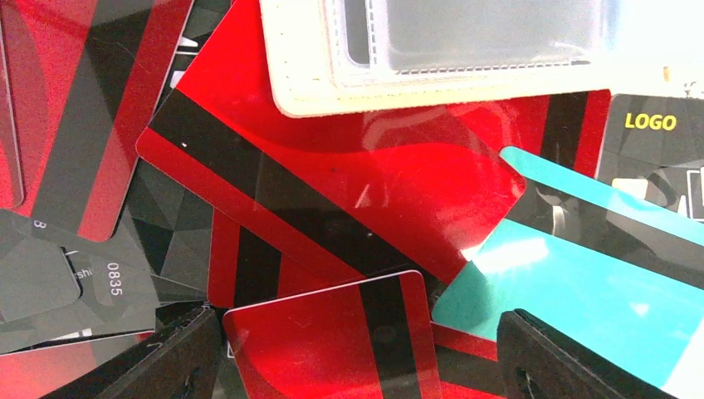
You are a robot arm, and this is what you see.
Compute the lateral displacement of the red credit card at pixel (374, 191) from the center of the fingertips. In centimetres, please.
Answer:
right: 0.3
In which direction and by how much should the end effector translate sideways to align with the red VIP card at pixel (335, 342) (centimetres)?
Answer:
left: 0.7
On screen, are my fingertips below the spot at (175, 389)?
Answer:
no
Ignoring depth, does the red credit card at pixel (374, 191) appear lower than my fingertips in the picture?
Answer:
no
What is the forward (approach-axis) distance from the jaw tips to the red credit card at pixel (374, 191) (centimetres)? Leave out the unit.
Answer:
1.3
